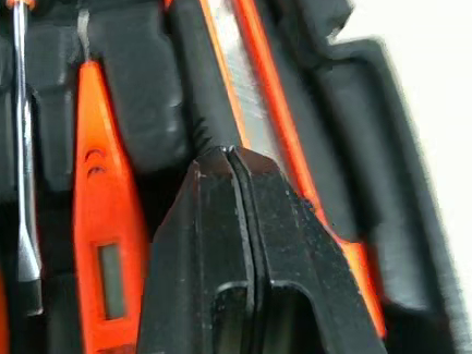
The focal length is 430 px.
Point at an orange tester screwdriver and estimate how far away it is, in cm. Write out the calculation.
Location: (109, 220)
Edges: (75, 198), (137, 198)
Span in the image = 137 - 75 = 62 px
Real span ≈ 1.5 cm
Depth = focal length · real span / span in the image = 430 · 1.5 / 62 = 10.4 cm
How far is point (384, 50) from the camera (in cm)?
11.2
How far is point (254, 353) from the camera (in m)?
0.063
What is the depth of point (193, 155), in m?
0.115
